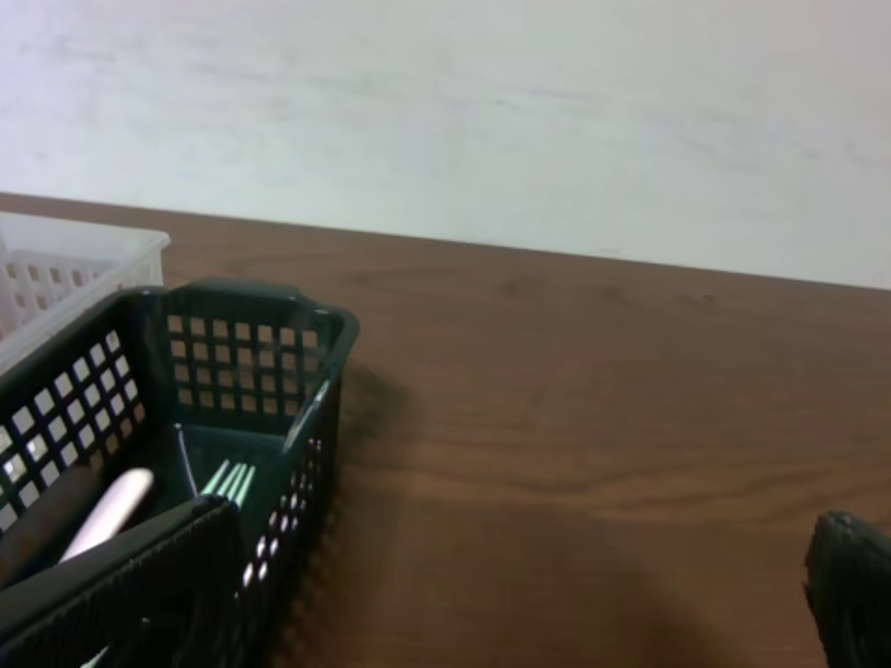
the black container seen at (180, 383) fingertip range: 11.8 in
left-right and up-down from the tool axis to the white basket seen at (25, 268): left: 11.8 in, down: 1.7 in
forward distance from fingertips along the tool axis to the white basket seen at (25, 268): 10.6 in
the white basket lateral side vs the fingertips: left
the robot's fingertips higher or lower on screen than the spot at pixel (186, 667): higher
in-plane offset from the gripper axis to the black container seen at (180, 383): left: 7.4 in, down: 3.6 in
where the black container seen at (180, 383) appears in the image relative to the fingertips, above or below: above
